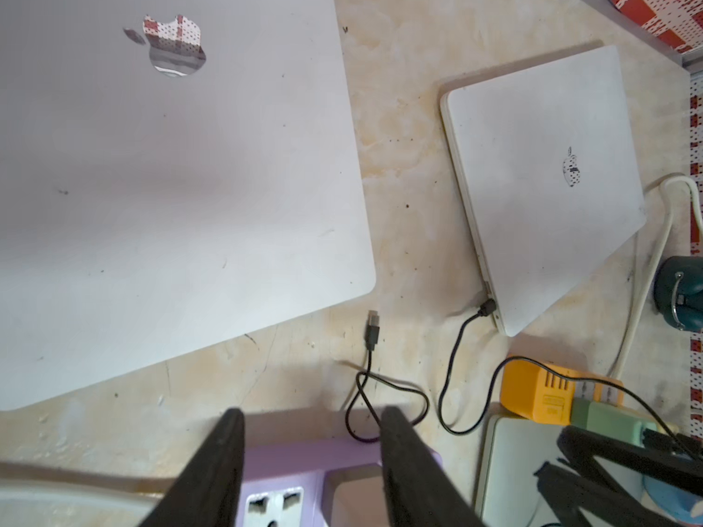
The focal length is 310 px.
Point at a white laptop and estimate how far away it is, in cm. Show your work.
Position in the image: (536, 126)
Endpoints: (525, 69), (580, 281)
Apparent size = √((580 - 525)² + (281 - 69)²) = 219 px
Real size ≈ 21.1 cm
Depth = focal length · real size / apparent size = 310 · 21.1 / 219 = 29.9 cm
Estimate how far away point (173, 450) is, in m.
0.177
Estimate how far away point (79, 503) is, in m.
0.158
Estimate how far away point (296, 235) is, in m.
0.192
